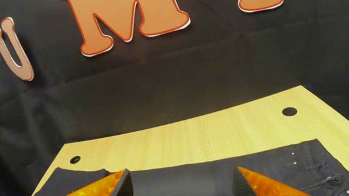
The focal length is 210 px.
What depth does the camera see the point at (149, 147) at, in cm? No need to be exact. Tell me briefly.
Estimated at 71 cm.
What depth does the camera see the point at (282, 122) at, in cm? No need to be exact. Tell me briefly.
Estimated at 61 cm.
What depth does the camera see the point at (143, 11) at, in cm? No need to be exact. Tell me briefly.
Estimated at 54 cm.
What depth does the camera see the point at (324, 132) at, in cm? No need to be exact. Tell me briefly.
Estimated at 48 cm.
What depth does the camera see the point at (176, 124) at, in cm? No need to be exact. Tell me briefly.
Estimated at 81 cm.
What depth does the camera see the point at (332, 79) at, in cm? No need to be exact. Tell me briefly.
Estimated at 68 cm.
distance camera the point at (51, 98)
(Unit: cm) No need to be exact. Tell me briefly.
Around 75 cm.
